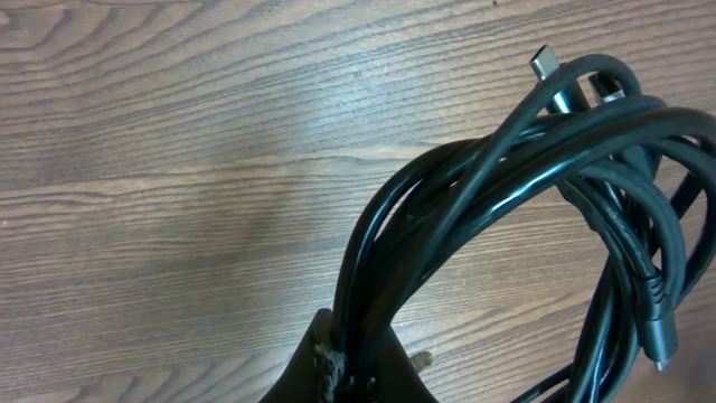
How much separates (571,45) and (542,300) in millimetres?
235

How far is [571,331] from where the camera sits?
35.8 centimetres

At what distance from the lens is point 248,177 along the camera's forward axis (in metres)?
0.289

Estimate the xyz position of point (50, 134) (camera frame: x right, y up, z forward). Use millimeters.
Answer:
(-226, 49, 263)

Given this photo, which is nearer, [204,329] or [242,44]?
[242,44]

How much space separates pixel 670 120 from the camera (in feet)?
0.267

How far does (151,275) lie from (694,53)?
52.3cm

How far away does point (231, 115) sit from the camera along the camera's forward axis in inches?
11.07

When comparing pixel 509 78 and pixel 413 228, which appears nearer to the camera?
pixel 413 228

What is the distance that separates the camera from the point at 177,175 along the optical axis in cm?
28.1

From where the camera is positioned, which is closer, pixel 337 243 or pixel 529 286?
pixel 337 243

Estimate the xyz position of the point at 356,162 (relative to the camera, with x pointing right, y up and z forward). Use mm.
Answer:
(-3, 32, 302)

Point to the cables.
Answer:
[505, 191]

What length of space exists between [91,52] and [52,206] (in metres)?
0.118

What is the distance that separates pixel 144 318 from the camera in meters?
0.290

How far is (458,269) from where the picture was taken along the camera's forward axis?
0.329 meters

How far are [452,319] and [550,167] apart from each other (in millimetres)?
284

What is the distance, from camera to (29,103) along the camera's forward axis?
25.9 cm
